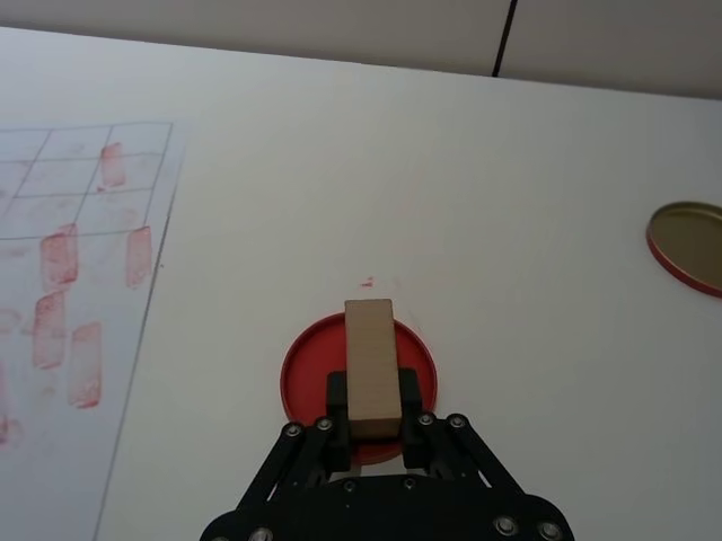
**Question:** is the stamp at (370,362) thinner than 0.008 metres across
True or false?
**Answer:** False.

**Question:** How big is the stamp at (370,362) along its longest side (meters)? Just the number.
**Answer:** 0.052

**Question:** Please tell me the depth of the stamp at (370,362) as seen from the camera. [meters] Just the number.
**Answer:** 0.163

